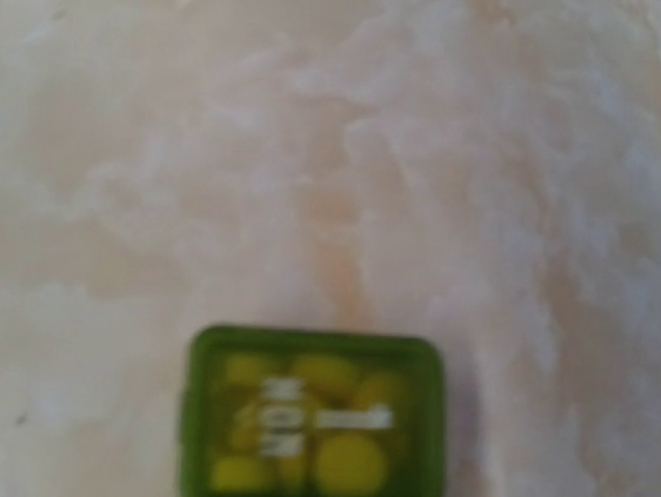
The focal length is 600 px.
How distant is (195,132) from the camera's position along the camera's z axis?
12.5cm

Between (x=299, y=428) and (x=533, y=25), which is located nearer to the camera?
(x=299, y=428)

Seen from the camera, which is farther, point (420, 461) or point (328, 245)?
point (328, 245)

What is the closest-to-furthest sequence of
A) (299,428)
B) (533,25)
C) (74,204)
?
1. (299,428)
2. (74,204)
3. (533,25)

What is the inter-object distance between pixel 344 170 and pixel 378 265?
0.074 feet

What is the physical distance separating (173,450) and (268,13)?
0.102m

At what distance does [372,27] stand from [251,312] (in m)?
0.079

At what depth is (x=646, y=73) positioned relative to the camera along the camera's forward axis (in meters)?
0.166

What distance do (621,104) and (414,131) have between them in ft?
0.222

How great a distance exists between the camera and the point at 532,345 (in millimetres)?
126

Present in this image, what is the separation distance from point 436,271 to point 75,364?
7.5 cm

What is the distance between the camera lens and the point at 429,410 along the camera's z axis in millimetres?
93

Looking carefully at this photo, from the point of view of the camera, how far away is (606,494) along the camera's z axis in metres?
0.119

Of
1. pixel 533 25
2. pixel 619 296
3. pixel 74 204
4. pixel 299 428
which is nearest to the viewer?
pixel 299 428

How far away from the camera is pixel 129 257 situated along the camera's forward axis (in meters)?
0.113

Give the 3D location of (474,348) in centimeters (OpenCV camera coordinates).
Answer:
(3.0, 2.1, 12.3)

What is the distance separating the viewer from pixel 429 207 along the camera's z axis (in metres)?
0.132

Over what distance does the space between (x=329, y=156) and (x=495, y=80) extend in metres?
0.052

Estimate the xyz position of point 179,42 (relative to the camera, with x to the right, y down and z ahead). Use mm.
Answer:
(-35, -47, 132)

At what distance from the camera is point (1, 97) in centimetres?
11.8

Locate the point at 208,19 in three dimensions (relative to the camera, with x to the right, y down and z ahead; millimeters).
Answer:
(-29, -55, 136)

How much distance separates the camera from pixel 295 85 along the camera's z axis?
0.135 m

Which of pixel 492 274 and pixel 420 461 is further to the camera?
pixel 492 274
